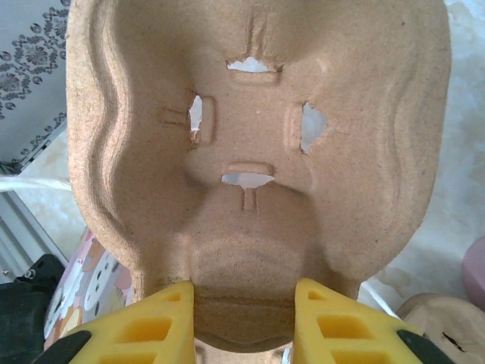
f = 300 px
- The brown pulp cup carrier at (258,150) is how far from the spot at (398,246) in centimetres?
- 5.9 cm
- The spot at (310,179) is how far from the spot at (304,39) in centimetres?
- 4.9 cm
- The spot at (216,74) is how far from the spot at (143,174) in centimetres?
- 4.7 cm
- The spot at (292,80) is how far from the spot at (124,183) in centimetres?
- 7.0 cm
- How far is the brown pulp cup carrier at (258,150) from where the picture was taken in centimetres?
- 11.8 cm
